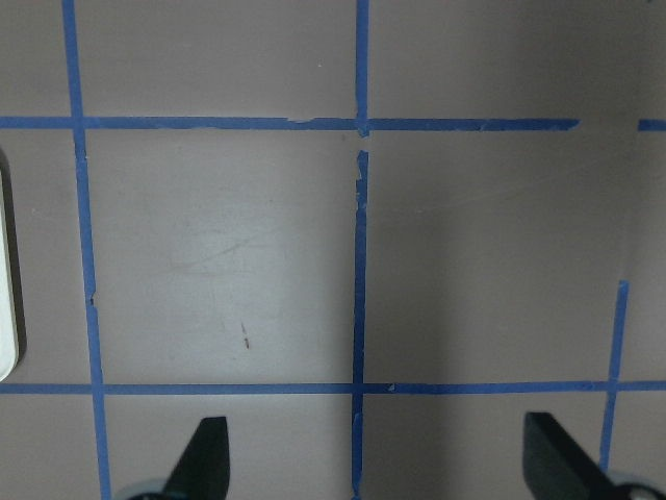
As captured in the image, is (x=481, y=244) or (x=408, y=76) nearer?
(x=408, y=76)

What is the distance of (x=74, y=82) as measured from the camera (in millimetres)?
400

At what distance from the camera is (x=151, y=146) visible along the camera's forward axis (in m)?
0.410

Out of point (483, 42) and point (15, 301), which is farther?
point (15, 301)

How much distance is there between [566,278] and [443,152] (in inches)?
6.34

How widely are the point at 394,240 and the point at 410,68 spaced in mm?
145

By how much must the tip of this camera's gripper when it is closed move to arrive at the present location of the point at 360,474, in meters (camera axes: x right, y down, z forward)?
(0.012, 0.158, 0.307)

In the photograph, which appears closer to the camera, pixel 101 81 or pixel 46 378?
pixel 101 81

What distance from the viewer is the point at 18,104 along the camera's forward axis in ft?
1.318

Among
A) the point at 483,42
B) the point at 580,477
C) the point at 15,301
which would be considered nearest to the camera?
the point at 580,477

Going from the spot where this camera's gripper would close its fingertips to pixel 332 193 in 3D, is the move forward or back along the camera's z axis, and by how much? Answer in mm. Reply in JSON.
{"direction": "forward", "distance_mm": 260}

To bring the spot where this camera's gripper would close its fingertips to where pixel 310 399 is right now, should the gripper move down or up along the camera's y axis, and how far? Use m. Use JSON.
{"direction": "down", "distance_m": 0.081}

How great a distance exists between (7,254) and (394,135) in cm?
35.2

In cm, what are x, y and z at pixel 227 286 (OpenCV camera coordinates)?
(-9.7, 3.1, 43.3)

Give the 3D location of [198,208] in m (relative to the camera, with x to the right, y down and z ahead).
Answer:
(-0.120, -0.037, 0.420)

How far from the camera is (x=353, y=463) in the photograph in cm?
46.5

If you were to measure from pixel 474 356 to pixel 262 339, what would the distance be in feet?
0.643

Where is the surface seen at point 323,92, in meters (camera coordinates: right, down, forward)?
(-0.011, -0.134, 0.405)

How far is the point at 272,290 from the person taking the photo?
0.434 meters

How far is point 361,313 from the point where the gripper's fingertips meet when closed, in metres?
0.279

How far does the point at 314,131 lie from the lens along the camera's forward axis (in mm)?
410

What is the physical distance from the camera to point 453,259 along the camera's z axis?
1.417 ft

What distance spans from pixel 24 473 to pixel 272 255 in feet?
1.055

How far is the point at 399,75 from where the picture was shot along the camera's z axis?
403mm

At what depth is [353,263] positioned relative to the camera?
1.414 feet

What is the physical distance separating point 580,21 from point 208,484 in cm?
44.0

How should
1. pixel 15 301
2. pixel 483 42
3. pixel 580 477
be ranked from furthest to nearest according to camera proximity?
1. pixel 15 301
2. pixel 483 42
3. pixel 580 477
